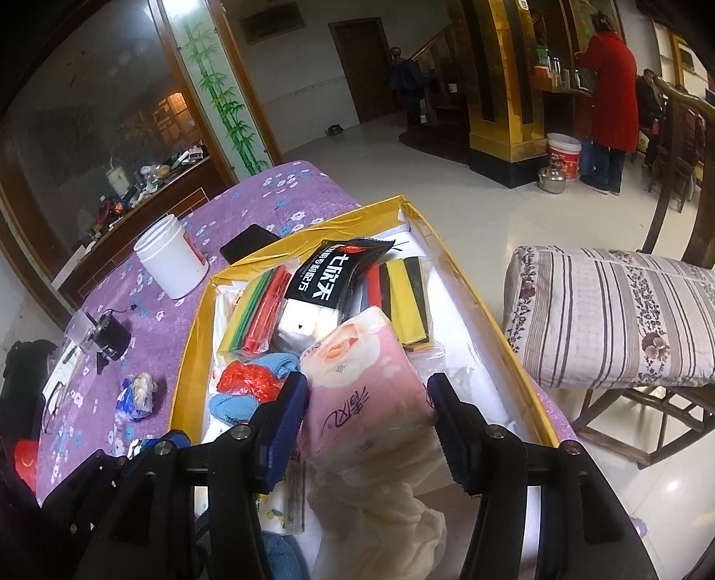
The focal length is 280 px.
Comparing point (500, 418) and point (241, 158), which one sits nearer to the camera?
point (500, 418)

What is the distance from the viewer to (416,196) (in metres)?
1.901

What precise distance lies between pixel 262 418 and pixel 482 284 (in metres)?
1.263

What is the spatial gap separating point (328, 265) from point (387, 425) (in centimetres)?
14.5

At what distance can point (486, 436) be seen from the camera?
0.226ft

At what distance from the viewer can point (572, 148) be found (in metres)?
1.430

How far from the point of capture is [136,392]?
0.205 m

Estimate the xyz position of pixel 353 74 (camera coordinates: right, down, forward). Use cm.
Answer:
(-9.0, -362.7, 363.6)

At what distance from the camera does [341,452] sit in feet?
0.312

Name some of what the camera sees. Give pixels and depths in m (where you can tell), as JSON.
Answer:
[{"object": "cream cloth", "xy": [380, 506], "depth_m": 0.095}, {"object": "pink tissue pack", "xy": [366, 393], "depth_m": 0.106}, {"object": "striped cushion", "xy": [618, 312]}]

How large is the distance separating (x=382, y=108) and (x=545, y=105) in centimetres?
330.4

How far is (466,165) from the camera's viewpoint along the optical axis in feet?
6.914

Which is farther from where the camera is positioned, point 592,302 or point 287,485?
point 592,302

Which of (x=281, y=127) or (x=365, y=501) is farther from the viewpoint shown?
(x=281, y=127)

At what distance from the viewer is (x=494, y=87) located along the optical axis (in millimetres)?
1313

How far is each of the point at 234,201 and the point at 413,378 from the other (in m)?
0.645

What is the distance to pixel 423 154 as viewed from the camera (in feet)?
8.196

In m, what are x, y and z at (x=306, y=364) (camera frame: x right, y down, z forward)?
(-0.027, 0.039, 0.139)
